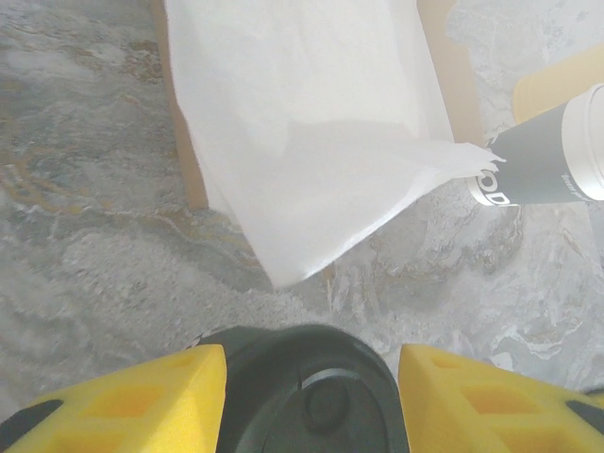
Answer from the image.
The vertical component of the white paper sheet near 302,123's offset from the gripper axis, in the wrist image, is 30 millimeters up.
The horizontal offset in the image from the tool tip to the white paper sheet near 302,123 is 6 millimeters left.
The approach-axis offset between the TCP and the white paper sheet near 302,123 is 171 millimeters.
